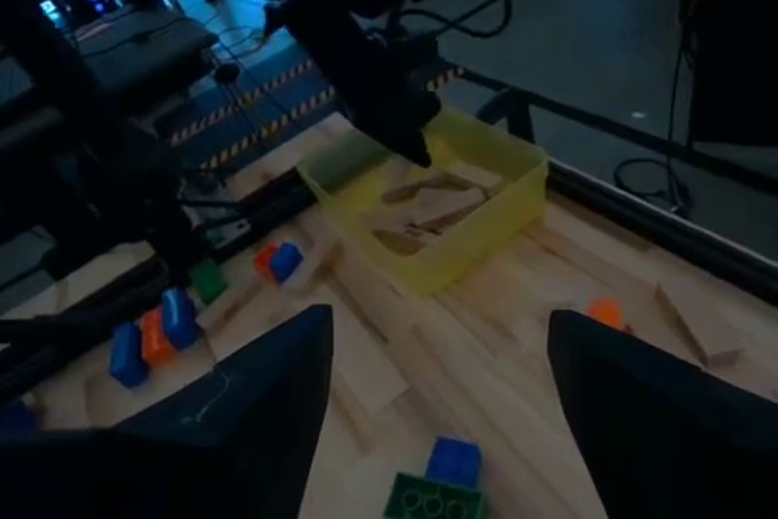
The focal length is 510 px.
Pushing the blue brick at (455, 456) to the green brick at (208, 280) moves it, in depth from the camera, farther
Taking the green brick at (208, 280) as reference, the blue brick at (455, 456) appears on the right side in the photo.
Horizontal move in the image needed to bring the green brick at (208, 280) to the plain tan wooden block at (711, 335): right.
Looking at the image, the plain tan wooden block at (711, 335) is positioned relative to the blue brick at (455, 456) in this vertical direction: up.
Vertical direction in the photo, the green brick at (208, 280) to the blue brick at (455, 456): down.
Camera depth of the plain tan wooden block at (711, 335) relative to the green brick at (208, 280): closer.
